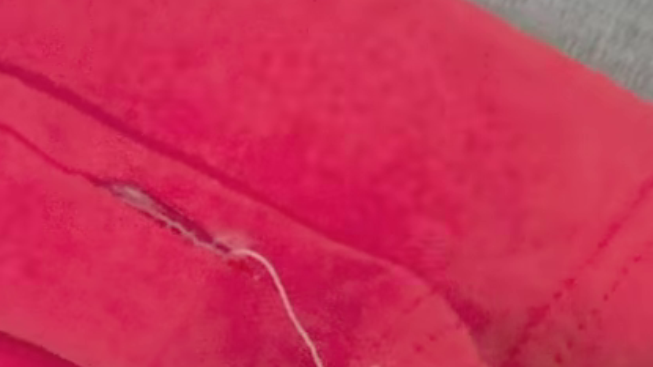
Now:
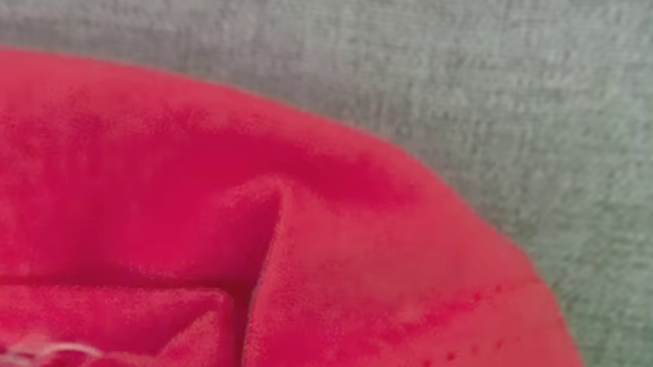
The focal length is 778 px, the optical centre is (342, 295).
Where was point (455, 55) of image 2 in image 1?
[631, 28]
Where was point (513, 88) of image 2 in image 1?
out of view
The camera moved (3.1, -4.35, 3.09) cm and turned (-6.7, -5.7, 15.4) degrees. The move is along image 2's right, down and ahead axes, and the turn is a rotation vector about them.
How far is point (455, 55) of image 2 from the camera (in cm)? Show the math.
Match in image 1: (631, 28)
Lens distortion: small
Corrected for the turn = (631, 28) rotated by (6.7, 5.7, -15.4) degrees = (637, -177)
Shift in y = -177 − 55 = -232 px
Pixels from centre = -177 − 295 = -472 px
Depth = (focal length × move down − pixels from centre × move ahead) ÷ shift = (778 × (-4.35) − (-472) × 3.09) ÷ (-232) = (-3384.3 − (-1458.48)) ÷ (-232) = -1925.82 ÷ (-232) = 8.3 cm
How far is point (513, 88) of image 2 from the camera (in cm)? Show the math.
Match in image 1: out of view, so can't triangulate
Depth by eye ≈ 8.1 cm
